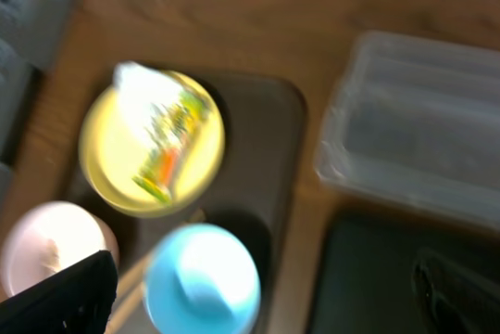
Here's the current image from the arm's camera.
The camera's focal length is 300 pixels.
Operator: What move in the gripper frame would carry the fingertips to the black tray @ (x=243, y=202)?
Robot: 0.019 m to the left; 0.122 m down; 0.243 m forward.
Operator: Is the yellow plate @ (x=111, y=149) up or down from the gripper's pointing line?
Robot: Down.
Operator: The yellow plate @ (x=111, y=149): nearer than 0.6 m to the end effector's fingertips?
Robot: Yes.
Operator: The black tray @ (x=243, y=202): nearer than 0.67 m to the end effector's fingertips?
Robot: Yes.
